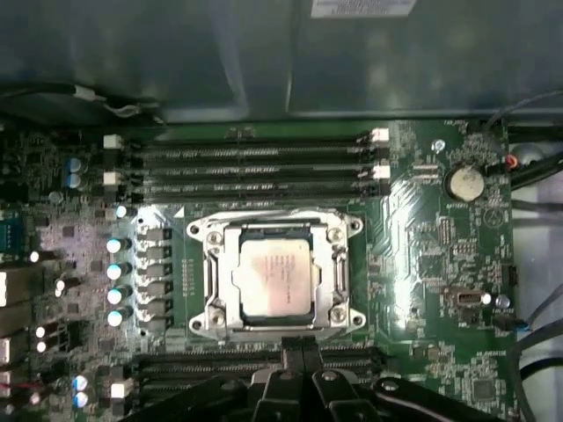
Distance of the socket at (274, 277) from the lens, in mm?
197
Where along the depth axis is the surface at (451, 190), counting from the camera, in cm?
20.3
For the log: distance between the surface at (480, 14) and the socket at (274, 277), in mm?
148
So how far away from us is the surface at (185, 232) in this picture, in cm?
20.5
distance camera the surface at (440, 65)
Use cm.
14.3
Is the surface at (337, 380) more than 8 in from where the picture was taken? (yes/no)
no
